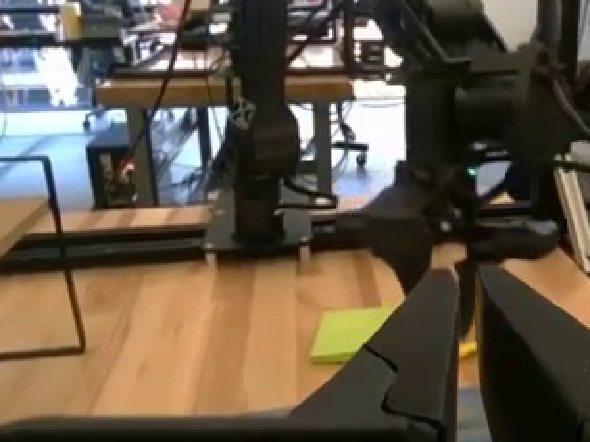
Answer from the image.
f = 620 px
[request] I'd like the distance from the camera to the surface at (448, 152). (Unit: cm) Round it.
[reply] Roughly 45 centimeters.
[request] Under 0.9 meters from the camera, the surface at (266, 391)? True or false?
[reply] True
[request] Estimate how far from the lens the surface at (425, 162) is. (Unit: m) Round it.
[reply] The depth is 0.45 meters.
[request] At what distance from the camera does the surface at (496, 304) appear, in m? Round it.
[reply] About 0.09 meters from the camera.
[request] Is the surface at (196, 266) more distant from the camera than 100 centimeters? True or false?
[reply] False
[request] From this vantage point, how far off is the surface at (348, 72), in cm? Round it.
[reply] The surface at (348, 72) sits about 214 centimeters away.
